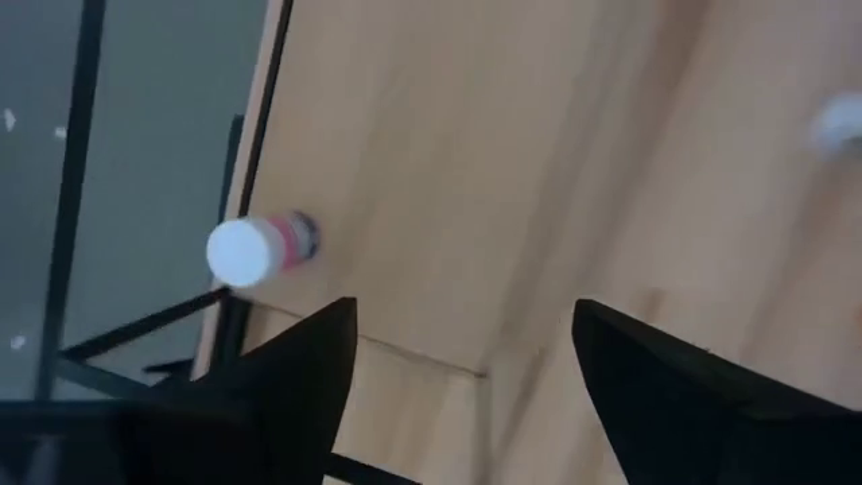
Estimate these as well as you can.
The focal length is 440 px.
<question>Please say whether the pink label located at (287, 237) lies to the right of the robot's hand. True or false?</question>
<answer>false</answer>
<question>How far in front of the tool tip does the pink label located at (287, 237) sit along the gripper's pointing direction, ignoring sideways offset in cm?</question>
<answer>15.3</answer>
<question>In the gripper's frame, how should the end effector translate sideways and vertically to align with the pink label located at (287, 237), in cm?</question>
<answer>left: 9.9, then down: 2.9</answer>
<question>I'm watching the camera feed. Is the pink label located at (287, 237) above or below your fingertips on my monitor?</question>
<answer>above</answer>
